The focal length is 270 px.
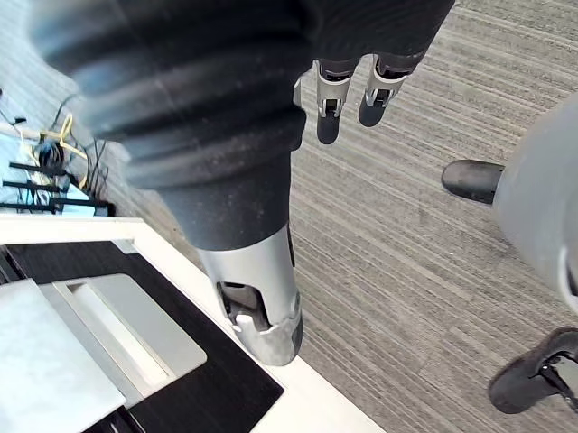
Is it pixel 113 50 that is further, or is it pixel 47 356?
pixel 47 356

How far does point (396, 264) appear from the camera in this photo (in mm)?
572

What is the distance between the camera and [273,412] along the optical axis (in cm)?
57.2

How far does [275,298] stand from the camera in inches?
3.19

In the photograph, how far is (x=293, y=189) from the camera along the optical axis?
0.674 m

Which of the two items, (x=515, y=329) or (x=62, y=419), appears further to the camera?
(x=515, y=329)

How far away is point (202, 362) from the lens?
57.5 centimetres

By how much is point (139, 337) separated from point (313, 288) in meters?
0.382

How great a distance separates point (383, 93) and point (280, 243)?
112mm

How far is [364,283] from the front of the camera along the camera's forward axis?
596mm

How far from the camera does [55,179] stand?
125.9 cm

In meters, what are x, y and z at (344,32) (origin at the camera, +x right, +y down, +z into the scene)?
(0.016, -0.050, 0.070)

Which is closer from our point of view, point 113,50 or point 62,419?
point 113,50

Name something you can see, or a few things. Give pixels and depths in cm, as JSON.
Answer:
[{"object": "dishwasher", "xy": [91, 334], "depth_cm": 48.6}]

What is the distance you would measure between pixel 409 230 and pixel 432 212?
5.5 centimetres

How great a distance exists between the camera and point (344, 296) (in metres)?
0.613

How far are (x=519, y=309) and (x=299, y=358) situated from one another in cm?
45.4

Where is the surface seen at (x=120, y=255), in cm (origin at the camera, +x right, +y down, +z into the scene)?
(-45.0, 8.1, 75.1)
